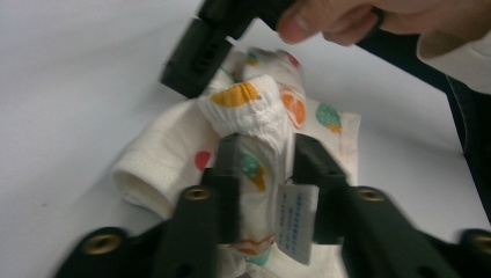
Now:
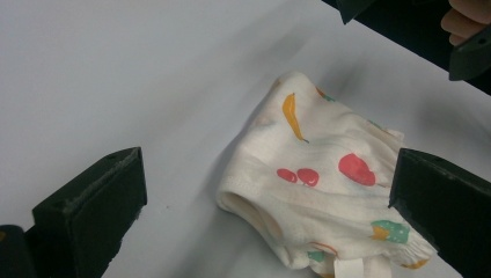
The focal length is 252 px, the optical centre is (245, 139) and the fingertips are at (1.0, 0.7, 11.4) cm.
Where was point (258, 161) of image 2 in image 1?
[171, 137]
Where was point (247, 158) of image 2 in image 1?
[158, 130]
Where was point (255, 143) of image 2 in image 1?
[173, 116]
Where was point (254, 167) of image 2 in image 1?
[164, 143]
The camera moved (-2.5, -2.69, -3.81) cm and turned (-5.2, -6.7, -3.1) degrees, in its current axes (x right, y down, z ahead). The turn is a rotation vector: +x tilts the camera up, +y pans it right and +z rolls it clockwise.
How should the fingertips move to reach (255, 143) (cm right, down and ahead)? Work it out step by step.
Same point in image 1: (173, 116)
Lens distortion: small
Without the rotation = (173, 116) rotated by (5.2, 6.7, 3.1) degrees = (205, 91)
Disparity in y = 91 − 143 = -52 px
Pixels from centre = 91 − 139 = -48 px
Depth = (focal length × move down − pixels from centre × move ahead) / disparity = (252 × (-2.69) − (-48) × (-3.81)) / (-52) = (-677.88 − 182.88) / (-52) = -860.76 / (-52) = 16.6 cm
Right of the camera = (x − centre x) × depth / focal length = (255 − 245) × 16.6 / 252 = 0.7 cm
Down from the camera = (y − centre y) × depth / focal length = (143 − 139) × 16.6 / 252 = 0.3 cm
Offset = (right, down, depth) − fingertips = (0.7, 0.3, 16.6) − (1.0, 0.7, 11.4) = (-0.3, -0.4, 5.2) cm
If I closed now, would that point be between the fingertips? no
